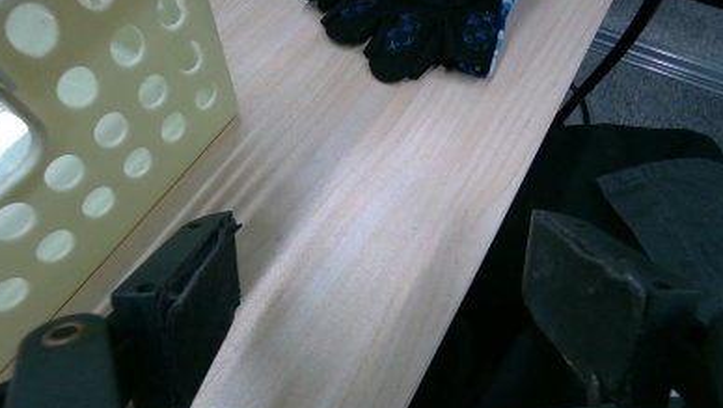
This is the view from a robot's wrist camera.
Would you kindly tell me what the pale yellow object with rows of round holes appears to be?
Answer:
It appears to be a plastic basket or bin with perforated sides.
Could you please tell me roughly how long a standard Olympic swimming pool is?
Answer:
A standard Olympic swimming pool is 50 metres long.
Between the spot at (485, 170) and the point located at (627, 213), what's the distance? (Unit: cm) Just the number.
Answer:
13.7
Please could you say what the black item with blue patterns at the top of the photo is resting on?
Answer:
It is resting on the light wood-grain surface.
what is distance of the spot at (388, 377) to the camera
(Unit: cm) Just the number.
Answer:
11.0
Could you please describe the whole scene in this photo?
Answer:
A light wood-grain surface runs diagonally through the view, with two dark gripper jaws in the foreground. Some objects rest on the surface toward the left and the top. To the right, beyond its edge, there is dark fabric, a black cable and a grey floor.
